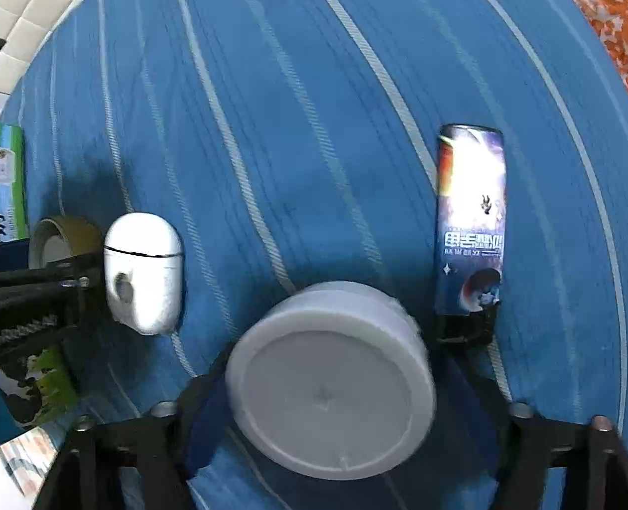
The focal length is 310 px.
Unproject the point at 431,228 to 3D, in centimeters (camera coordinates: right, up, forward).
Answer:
(4.1, 1.0, 10.2)

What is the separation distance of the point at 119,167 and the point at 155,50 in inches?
2.59

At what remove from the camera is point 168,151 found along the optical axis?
123 millimetres

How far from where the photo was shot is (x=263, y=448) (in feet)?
0.30

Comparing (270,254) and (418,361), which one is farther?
(270,254)

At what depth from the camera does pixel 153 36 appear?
0.395 feet

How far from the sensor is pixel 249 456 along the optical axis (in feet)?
0.43

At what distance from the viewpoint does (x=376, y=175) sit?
104 mm

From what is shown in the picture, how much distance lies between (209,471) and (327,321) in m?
0.14

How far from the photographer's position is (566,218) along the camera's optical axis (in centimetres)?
8.8

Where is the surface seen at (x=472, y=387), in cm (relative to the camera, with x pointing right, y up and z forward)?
(4.7, -4.0, 7.7)

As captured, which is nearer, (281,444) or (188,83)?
(281,444)

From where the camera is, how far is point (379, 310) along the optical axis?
85mm

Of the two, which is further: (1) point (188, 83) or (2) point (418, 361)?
(1) point (188, 83)

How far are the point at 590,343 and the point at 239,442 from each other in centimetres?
17.3

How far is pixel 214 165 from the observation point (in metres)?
0.12

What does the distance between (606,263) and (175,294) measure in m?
0.18

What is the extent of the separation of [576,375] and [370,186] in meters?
0.12

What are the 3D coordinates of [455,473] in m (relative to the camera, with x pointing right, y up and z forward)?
(0.065, -0.105, 0.108)

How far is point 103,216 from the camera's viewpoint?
0.14 metres

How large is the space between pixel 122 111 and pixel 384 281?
156mm
